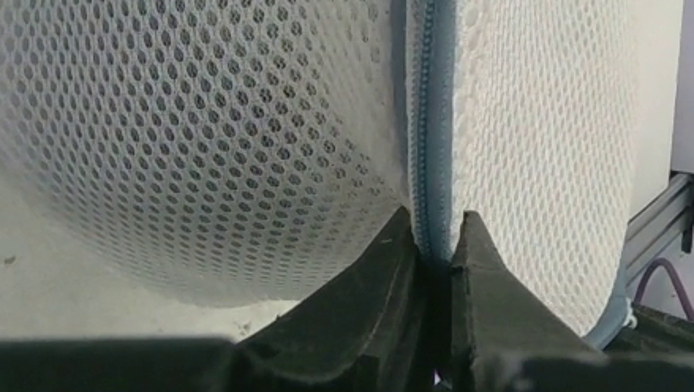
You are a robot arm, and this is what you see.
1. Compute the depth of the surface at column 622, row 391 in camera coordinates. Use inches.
about 1.2 inches
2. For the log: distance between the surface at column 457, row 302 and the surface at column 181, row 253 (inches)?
about 4.6 inches
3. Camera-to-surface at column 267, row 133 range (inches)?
about 6.1 inches
